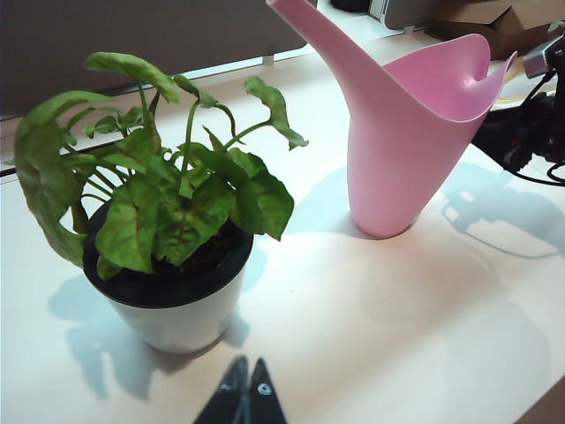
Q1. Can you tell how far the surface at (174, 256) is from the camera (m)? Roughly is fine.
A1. approx. 0.23 m

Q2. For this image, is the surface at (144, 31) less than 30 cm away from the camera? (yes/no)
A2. no

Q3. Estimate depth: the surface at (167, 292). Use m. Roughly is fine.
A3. approx. 0.29 m

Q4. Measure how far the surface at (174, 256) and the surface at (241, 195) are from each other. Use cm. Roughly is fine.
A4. approx. 6 cm

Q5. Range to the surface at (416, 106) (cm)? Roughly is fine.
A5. approx. 34 cm

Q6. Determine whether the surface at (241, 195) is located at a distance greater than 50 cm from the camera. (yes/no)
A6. no

